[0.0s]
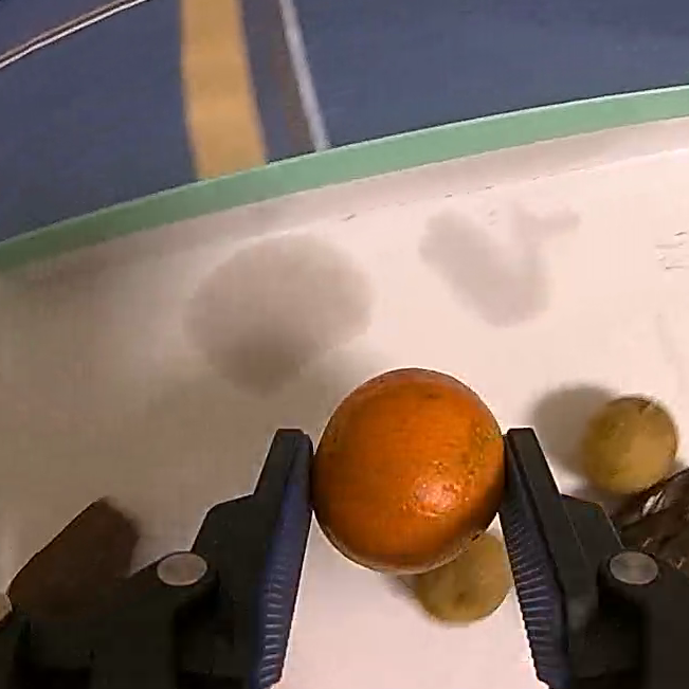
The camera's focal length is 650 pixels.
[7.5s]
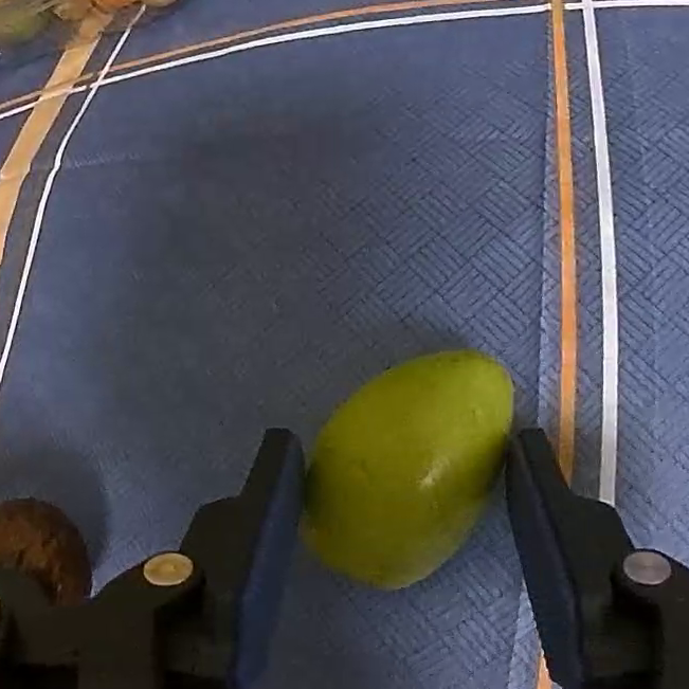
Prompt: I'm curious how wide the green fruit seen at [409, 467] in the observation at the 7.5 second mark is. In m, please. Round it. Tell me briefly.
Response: roughly 0.03 m

